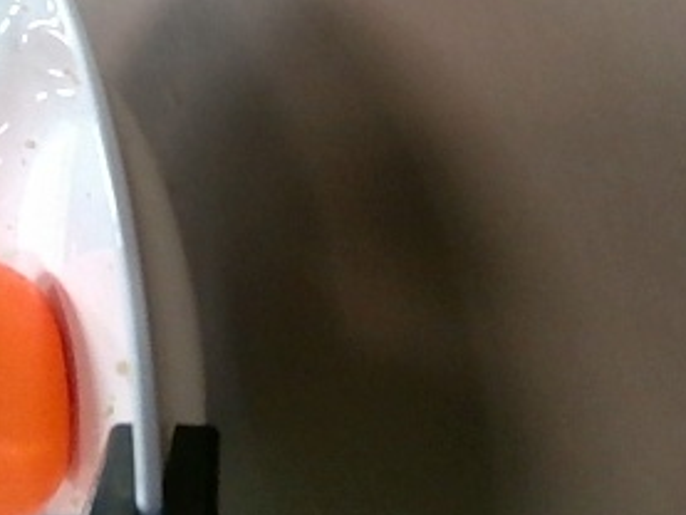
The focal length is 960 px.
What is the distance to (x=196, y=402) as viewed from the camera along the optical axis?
0.155 m

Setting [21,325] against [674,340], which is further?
[21,325]

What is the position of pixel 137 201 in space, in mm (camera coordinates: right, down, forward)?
(-33, -9, 150)

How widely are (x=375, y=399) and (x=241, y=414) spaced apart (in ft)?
0.183

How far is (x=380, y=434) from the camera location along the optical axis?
19.2 centimetres

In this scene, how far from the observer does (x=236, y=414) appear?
0.241 meters

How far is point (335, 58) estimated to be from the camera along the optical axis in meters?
0.194

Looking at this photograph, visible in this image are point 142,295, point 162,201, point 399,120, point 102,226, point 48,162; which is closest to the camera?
point 142,295

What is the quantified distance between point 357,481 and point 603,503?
6.2 cm

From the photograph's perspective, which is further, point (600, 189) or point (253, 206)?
point (253, 206)

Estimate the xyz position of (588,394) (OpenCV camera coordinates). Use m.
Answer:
(0.035, 0.020, 0.149)

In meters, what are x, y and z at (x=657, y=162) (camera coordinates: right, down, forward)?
(0.042, -0.013, 0.135)

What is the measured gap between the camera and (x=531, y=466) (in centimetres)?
16.0

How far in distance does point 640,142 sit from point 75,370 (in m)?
0.146

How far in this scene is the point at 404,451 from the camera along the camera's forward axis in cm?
18.6

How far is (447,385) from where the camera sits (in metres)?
0.176

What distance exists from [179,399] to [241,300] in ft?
0.277

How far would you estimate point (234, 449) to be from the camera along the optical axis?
0.799ft

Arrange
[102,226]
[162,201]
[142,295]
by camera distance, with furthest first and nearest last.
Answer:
[102,226] → [162,201] → [142,295]

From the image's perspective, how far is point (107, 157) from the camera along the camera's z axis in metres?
0.139

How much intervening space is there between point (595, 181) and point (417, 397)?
0.058m

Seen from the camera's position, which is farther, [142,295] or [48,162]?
[48,162]
